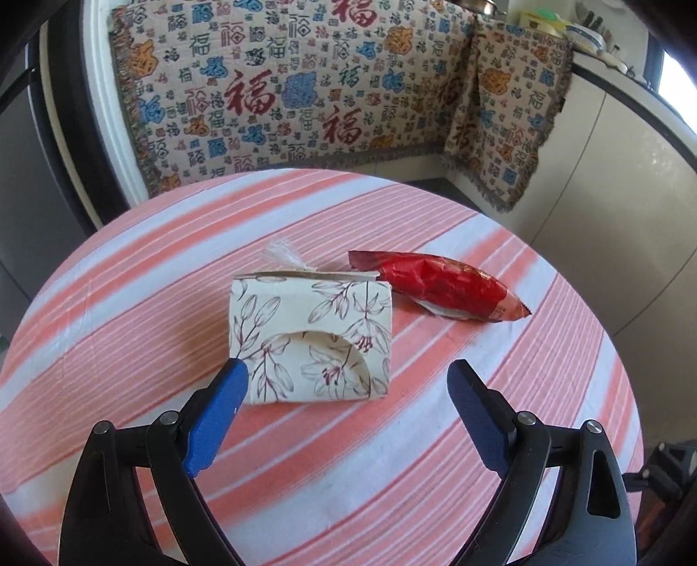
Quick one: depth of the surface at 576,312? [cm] It's about 18.2 cm away.
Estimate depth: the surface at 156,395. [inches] The camera is 4.6 in from the surface at 156,395.
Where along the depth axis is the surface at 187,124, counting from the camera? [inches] It's about 17.5 in away.
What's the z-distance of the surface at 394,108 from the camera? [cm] Roughly 63.6 cm.
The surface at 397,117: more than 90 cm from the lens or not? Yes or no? no
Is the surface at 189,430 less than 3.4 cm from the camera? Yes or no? no
